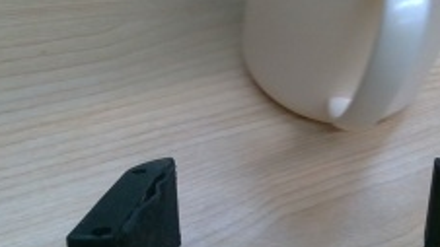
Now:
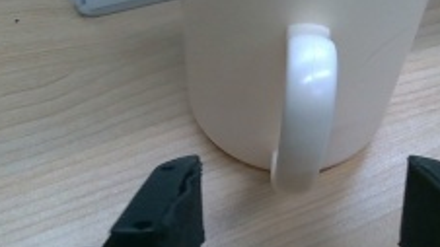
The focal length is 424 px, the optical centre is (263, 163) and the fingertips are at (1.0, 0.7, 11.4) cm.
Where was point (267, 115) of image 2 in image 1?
[333, 61]
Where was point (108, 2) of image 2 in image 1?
out of view
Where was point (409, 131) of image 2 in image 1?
out of view
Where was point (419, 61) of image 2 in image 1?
out of view
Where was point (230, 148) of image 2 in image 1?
[283, 98]
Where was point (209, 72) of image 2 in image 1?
[279, 18]
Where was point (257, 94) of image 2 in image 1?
[327, 38]
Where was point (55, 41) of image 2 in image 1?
out of view
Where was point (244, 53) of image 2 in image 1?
out of view
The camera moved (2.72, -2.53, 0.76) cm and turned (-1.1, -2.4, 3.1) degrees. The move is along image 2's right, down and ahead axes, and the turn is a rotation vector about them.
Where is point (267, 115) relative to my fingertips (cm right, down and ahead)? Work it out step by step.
Same point in image 1: (333, 61)
Lens distortion: small
Without the rotation = (333, 61) rotated by (1.1, 2.4, -3.1) degrees = (346, 47)
Parallax in x = 346 - 267 = 79 px
Pixels from centre = 346 - 263 = 83 px
Depth = (focal length * move right - pixels from centre * move ahead) / parallax = (424 * 2.72 - 83 * 0.76) / 79 = (1153.28 - 63.08) / 79 = 1090.2 / 79 = 13.8 cm
Right of the camera = (x - centre x) * depth / focal length = (267 - 263) * 13.8 / 424 = 0.1 cm
Down from the camera = (y - centre y) * depth / focal length = (115 - 163) * 13.8 / 424 = -1.6 cm
Offset = (right, down, depth) - fingertips = (0.1, -1.6, 13.8) - (1.0, 0.7, 11.4) = (-0.9, -2.3, 2.4) cm
Would the fingertips close on that exact spot? no
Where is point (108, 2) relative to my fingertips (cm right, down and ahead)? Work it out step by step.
Same point in image 1: out of view, so can't triangulate
Estimated depth: about 21.4 cm
Right of the camera = (x - centre x) * depth / focal length = (108 - 263) * 21.4 / 424 = -7.8 cm
Down from the camera = (y - centre y) * depth / focal length = (2 - 163) * 21.4 / 424 = -8.1 cm
Offset = (right, down, depth) - fingertips = (-7.8, -8.1, 21.4) - (1.0, 0.7, 11.4) = (-8.8, -8.8, 10.0) cm
Would the fingertips close on that exact spot? no
